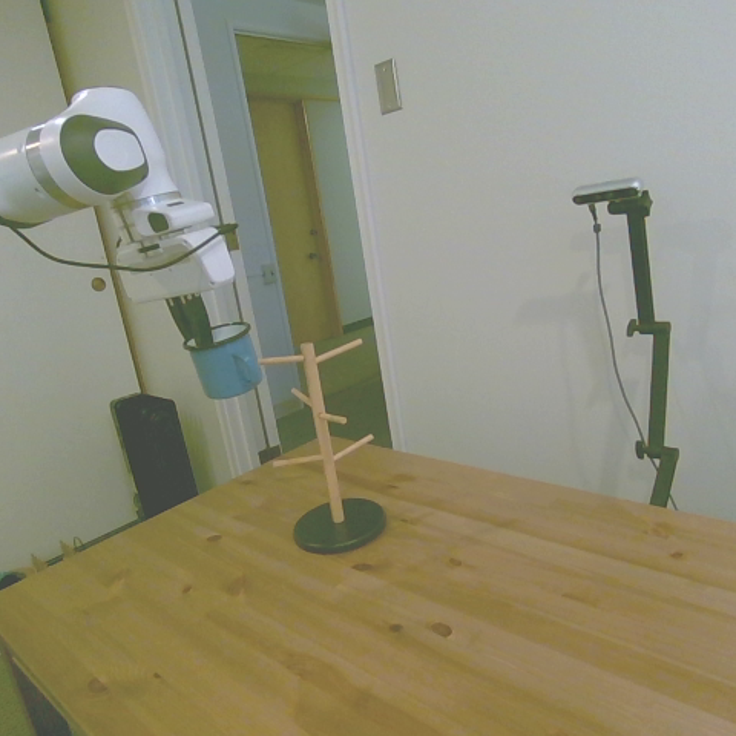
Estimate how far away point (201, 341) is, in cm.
82.1
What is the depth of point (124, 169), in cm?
67.5
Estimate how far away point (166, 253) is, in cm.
77.2
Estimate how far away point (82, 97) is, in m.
0.69
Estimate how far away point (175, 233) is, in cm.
72.9
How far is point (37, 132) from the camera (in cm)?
64.1
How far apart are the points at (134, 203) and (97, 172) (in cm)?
8.8
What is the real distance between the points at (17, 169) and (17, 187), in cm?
2.0
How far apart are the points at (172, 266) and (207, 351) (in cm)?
12.6
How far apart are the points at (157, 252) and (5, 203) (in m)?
0.17
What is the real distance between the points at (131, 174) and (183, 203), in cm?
8.4
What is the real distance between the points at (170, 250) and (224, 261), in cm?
7.4
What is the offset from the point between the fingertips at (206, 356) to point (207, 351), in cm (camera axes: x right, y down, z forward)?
0.5, -0.6, -0.9
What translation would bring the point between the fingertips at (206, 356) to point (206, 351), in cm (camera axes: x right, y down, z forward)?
0.4, -0.6, -1.1
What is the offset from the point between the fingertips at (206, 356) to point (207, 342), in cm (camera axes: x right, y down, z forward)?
0.6, -1.9, -1.1
